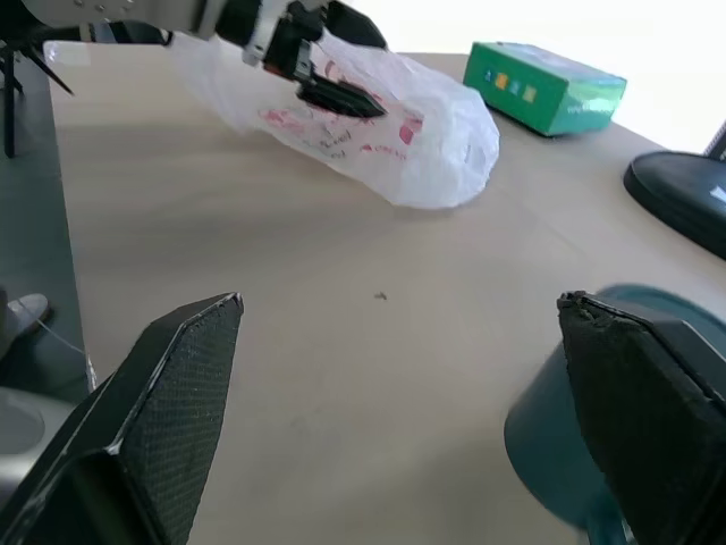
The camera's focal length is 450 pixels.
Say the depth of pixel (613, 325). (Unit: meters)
0.078
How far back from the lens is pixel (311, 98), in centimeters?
36.4
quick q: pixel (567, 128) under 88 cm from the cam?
Yes
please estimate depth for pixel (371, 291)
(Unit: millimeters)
313
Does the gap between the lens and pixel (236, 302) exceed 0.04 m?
Yes
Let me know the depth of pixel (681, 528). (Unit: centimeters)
6.2
